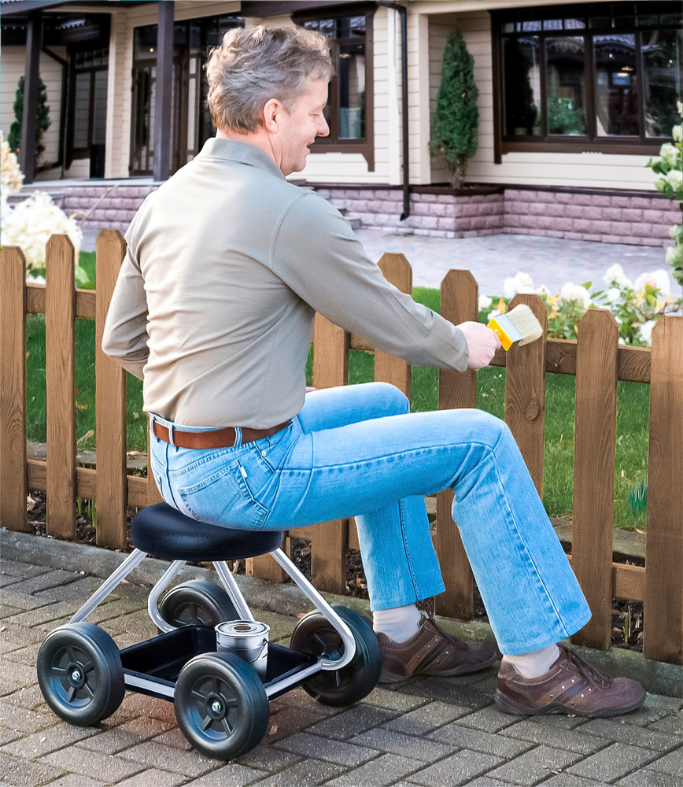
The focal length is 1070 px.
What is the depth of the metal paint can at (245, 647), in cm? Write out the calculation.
Edges: (262, 622), (262, 681)
Real size ≈ 14.4 cm
Apparent size = 681 - 622 = 59 px
Distance from the camera = focal length × real size / apparent size = 1070 × 14.4 / 59 = 261.2 cm
